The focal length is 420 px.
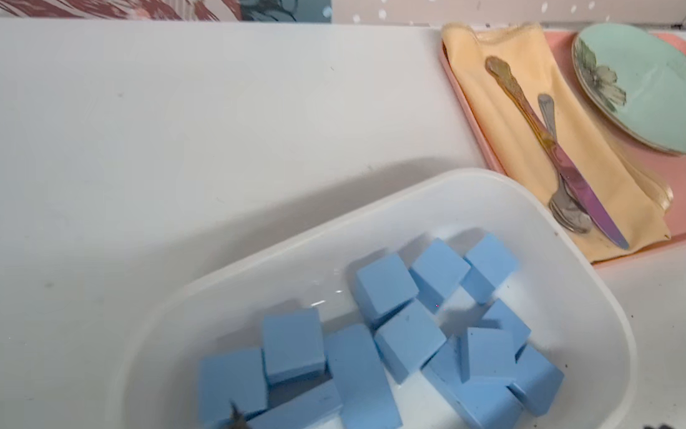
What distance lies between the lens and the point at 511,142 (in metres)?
0.35

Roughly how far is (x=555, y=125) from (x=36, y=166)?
1.335 ft

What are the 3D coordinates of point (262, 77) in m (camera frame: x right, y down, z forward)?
(-0.063, -0.110, 0.384)

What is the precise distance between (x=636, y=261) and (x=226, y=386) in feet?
1.05

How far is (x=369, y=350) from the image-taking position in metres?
0.26

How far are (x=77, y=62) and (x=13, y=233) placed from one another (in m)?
0.14

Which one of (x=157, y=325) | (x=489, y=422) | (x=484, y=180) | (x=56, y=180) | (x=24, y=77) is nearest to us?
(x=157, y=325)

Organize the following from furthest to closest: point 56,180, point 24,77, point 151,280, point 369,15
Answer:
1. point 369,15
2. point 24,77
3. point 56,180
4. point 151,280

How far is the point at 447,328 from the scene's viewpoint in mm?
279

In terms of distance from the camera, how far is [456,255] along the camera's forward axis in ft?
0.90

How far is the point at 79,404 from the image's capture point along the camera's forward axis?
25.4 cm

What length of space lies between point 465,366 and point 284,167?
19.0 centimetres

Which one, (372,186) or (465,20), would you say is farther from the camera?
(465,20)

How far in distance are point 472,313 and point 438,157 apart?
0.13 metres

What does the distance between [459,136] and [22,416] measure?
0.33m

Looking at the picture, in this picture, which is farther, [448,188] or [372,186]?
[372,186]

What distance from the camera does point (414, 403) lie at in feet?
0.84

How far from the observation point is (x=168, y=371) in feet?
0.75

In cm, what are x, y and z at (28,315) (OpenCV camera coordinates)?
(-16.4, 5.1, 27.6)

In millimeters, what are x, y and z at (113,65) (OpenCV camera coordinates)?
(-170, -109, 375)

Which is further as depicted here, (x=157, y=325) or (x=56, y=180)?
(x=56, y=180)

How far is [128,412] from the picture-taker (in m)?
0.20

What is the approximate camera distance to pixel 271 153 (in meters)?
0.34
